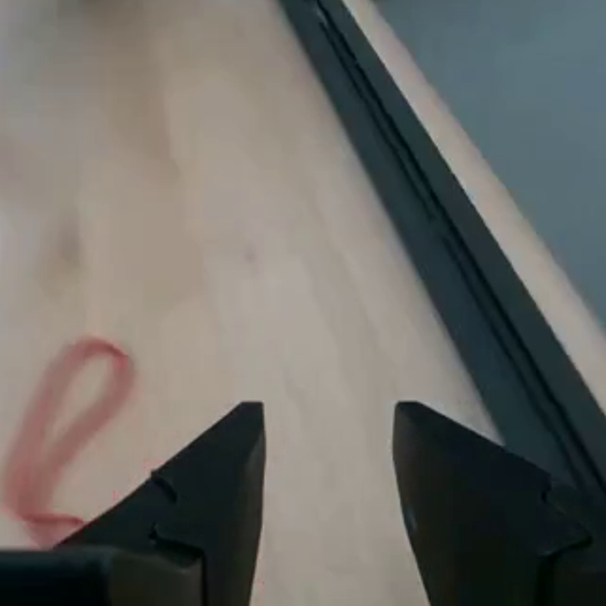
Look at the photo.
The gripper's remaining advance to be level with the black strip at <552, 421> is 1.3 in.
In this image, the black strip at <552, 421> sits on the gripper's right.
